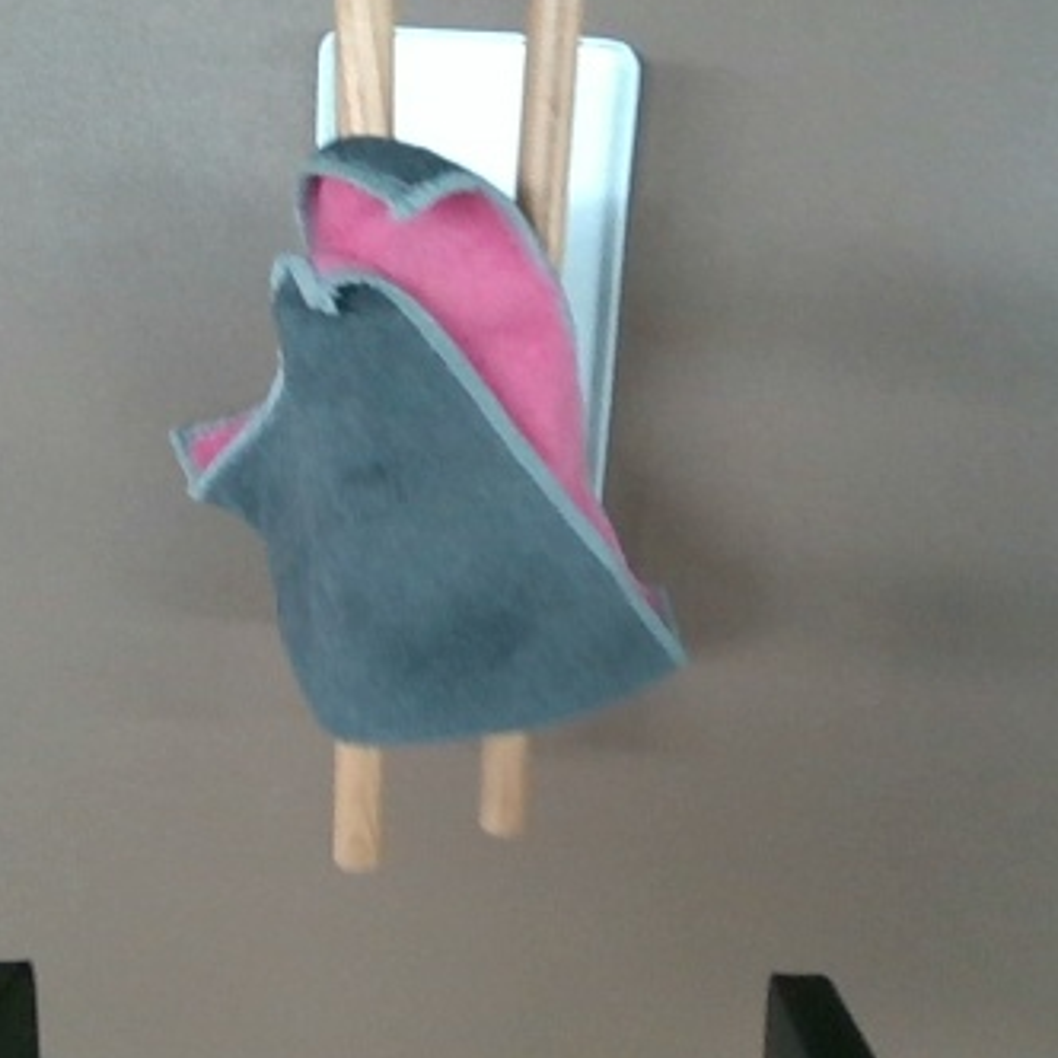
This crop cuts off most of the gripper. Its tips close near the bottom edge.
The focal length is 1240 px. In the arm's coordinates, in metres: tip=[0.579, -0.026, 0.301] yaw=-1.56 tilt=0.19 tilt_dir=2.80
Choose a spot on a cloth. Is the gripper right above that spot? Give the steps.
Cloth: pixel (460, 594)
Where the gripper would land: (485, 621)
Error right in the picture ≈ -0.006 m
Error up in the picture ≈ 0.008 m
Picture right, in the arm's axes = (cos(yaw), sin(yaw)) = (cos(-1.56), sin(-1.56)) = (0.011, -1.000)
Picture up, in the arm's axes = (-sin(yaw), cos(yaw)) = (1.000, 0.011)
Move = error right * picture right + error up * picture up = -0.006 * (0.011, -1.000) + 0.008 * (1.000, 0.011) = (0.008, 0.006) m
Target = tip + move = (0.579, -0.026) + (0.008, 0.006) = (0.587, -0.020) m
Length of the move = sqrt(0.008^2 + 0.006^2) = 0.010 m
Lined up (within 0.02 m)? 0.010 < 0.02, so yes
